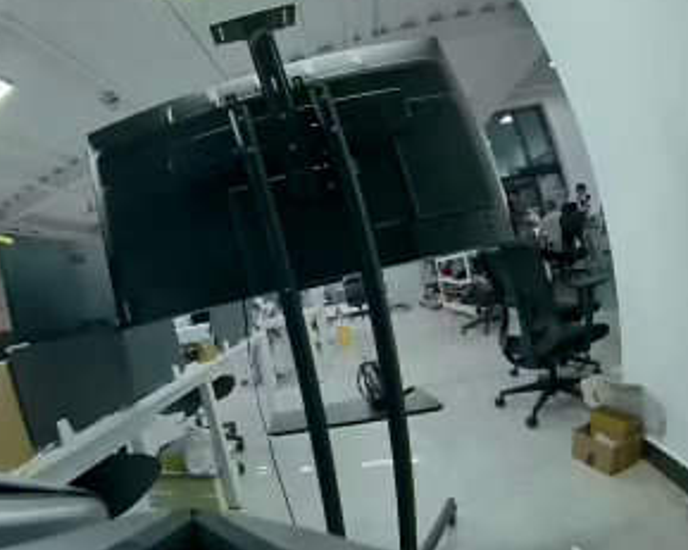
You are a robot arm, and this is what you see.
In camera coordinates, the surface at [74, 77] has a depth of 1.80 m.
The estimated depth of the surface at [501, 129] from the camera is 4.24 m.
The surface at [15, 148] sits 2.02 m from the camera.
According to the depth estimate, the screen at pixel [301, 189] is 0.91 m from the camera.
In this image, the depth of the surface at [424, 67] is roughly 1.09 m.
